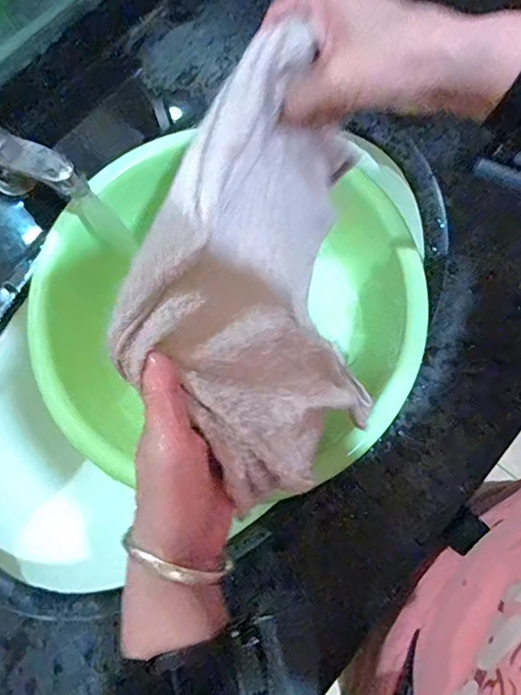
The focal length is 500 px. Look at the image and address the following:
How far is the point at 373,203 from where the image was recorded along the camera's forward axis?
0.453m

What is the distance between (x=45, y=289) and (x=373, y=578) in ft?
1.194

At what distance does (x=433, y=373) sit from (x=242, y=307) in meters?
0.201

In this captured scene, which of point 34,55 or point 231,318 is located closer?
point 231,318

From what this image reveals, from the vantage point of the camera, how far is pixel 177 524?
23.5cm

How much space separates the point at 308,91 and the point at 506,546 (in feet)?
0.970

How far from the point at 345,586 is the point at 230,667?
0.149 m

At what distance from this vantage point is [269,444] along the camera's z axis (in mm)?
271

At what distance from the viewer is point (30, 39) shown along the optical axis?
0.452 metres

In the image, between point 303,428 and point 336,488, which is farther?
point 336,488

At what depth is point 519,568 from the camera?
0.267 metres

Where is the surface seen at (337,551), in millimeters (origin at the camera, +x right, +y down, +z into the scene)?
(58, 156, 379)

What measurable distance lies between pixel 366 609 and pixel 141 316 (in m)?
0.274

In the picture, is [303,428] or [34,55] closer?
[303,428]

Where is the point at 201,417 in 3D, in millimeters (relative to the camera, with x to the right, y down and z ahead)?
(-30, 36, 258)

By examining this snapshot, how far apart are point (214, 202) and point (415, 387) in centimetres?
23.7

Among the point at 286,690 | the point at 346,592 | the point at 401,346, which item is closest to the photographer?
the point at 286,690

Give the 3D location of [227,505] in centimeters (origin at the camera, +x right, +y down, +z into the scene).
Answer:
(-1.9, 9.0, 28.6)

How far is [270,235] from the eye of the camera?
325mm

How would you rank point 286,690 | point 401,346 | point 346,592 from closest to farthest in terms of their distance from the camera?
point 286,690, point 346,592, point 401,346

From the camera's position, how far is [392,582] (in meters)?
0.379

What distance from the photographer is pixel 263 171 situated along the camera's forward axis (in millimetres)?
304

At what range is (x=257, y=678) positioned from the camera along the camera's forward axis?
25.0 centimetres
